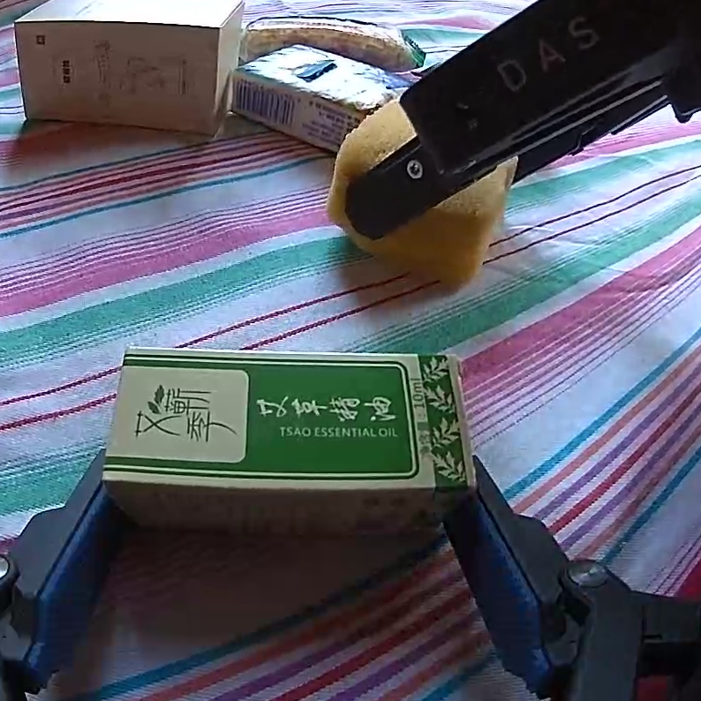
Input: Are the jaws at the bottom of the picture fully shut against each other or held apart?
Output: They are held apart, with a box between them.
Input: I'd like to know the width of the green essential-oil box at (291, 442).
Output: 1.4 in.
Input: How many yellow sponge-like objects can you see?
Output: Just one
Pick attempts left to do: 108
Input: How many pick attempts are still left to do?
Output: There are 108 pick attempts left to do.
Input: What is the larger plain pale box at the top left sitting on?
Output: It is sitting on a striped cloth.
